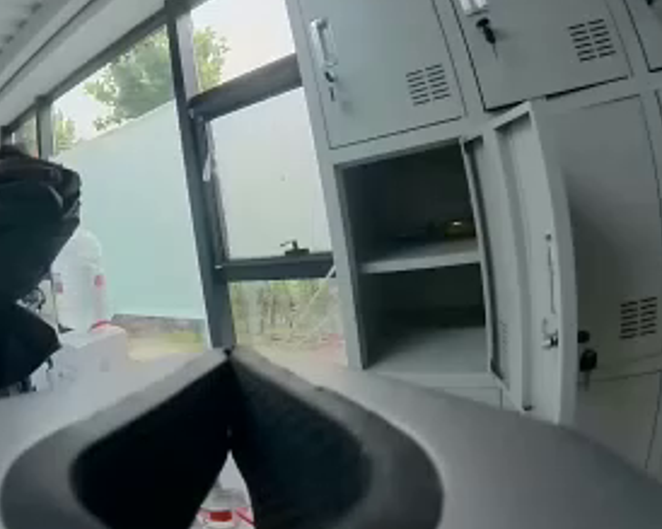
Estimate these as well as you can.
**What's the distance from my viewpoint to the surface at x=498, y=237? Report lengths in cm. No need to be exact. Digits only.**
59

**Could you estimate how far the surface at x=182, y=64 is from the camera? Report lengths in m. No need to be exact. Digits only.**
1.53

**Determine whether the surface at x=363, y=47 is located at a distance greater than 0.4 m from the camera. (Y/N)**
Y

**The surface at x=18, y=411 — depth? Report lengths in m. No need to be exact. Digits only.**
0.06

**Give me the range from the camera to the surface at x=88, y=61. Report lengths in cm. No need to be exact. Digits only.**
185

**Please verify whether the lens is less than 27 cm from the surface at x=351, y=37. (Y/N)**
N

